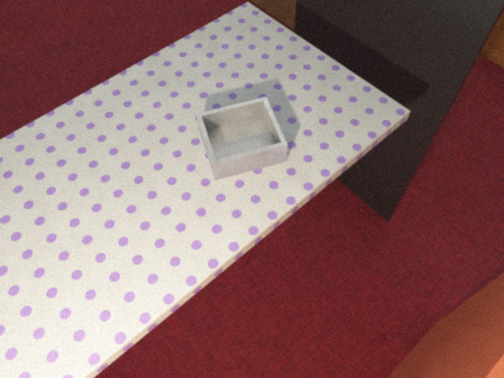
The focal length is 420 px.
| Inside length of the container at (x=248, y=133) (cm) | 12 cm |
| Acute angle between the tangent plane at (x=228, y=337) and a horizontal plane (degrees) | 0° |
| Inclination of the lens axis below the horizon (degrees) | 58° |
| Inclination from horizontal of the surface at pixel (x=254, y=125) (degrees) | 0° |
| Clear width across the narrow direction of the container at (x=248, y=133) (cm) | 11 cm |
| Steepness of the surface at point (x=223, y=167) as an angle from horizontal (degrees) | 90° |
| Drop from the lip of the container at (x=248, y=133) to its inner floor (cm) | 4 cm |
